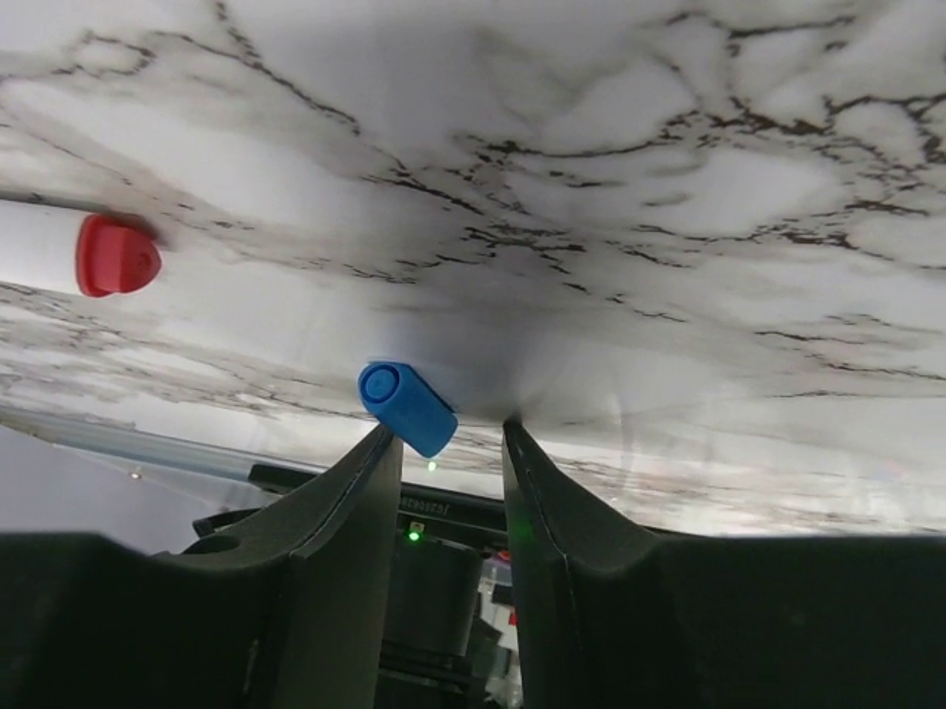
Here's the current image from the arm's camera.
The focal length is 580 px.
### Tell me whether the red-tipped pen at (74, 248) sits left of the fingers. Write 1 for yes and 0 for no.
1

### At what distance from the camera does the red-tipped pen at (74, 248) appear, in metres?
0.088

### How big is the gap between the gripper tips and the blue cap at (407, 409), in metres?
0.026

